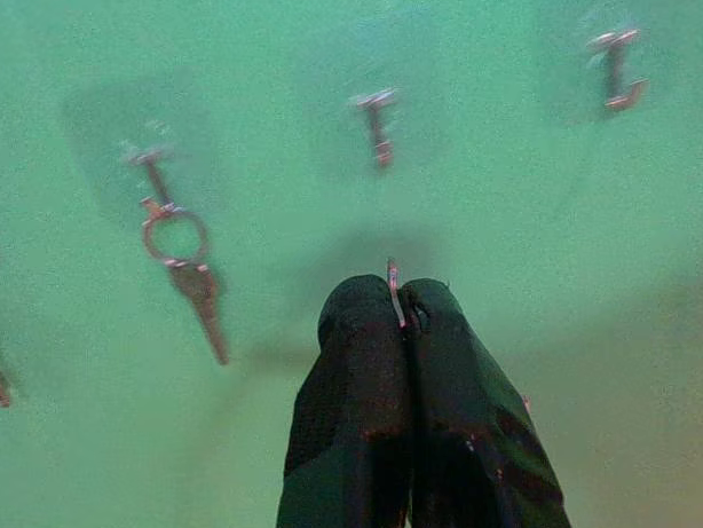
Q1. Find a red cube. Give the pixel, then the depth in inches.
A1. This photo doesn't show any red cube.

Q2. How much distance lies between the spot at pixel (415, 448) and the spot at pixel (128, 166), point to point, in inches?
A2. ~6.1 inches

Q3. How far away from the viewer does the spot at pixel (281, 253) sit, in inches?
A3. ~7.4 inches

Q4. Where in the image do you see the key, and how far from the camera (in inches)?
A4. (198, 292), 7.5 inches

